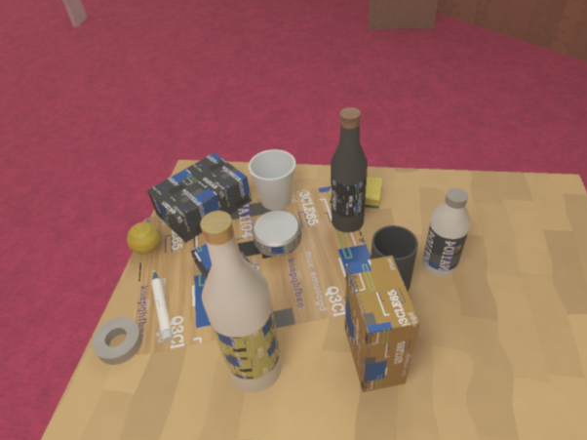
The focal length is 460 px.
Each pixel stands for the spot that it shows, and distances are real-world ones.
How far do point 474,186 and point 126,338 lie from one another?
2.210 ft

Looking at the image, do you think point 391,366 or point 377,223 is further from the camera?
point 377,223

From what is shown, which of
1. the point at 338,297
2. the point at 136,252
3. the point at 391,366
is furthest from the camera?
the point at 136,252

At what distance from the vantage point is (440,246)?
0.695 meters

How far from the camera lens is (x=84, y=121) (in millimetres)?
2500

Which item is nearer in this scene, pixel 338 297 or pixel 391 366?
pixel 391 366

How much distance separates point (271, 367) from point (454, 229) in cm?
32.4

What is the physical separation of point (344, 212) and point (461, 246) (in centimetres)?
19.8

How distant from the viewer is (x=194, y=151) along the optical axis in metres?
2.243

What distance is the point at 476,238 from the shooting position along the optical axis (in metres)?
0.792

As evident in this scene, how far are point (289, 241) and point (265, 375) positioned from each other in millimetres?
239

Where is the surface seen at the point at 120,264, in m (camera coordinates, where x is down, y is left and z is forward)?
(0.173, 0.668, 1.774)

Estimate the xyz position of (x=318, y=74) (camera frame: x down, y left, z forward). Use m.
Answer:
(-0.854, -0.147, 2.680)

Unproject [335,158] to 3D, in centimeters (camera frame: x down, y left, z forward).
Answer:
(-9.8, -6.8, 72.4)

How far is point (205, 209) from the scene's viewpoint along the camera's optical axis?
818 millimetres

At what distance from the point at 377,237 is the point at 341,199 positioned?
0.339 feet

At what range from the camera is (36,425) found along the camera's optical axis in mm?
1366

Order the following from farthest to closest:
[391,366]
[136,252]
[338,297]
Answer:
[136,252] > [338,297] > [391,366]

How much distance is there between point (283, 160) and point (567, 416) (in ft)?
1.928

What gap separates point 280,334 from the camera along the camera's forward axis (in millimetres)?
690

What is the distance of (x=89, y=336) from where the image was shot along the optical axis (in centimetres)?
156.5

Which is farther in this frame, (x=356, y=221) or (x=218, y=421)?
(x=356, y=221)

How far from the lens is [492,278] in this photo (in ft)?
2.403
